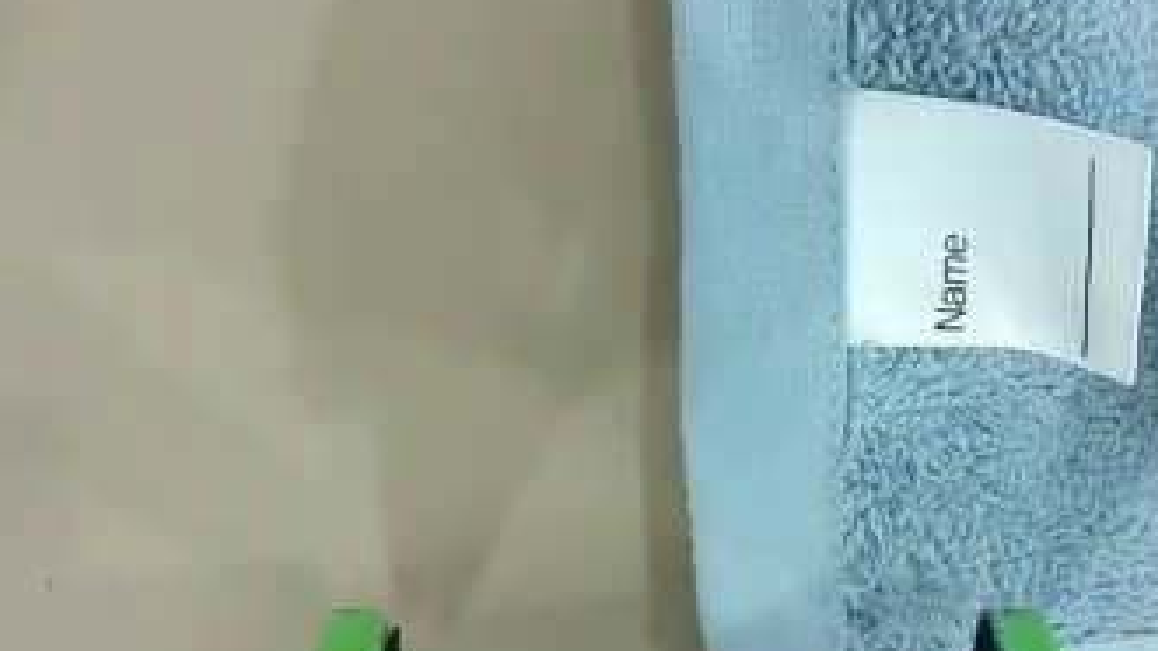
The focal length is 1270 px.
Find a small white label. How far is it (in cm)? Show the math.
Pixel: (995, 222)
Edge pixels: (848, 213), (1146, 256)
Apparent span = √((1146 - 848)² + (256 - 213)²) = 301 px
Actual span ≈ 3.4 cm
Depth = focal length × actual span / apparent span = 1270 × 3.4 / 301 = 14.3 cm
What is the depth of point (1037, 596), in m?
0.16
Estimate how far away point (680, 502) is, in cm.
15.5
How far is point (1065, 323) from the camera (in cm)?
14.2
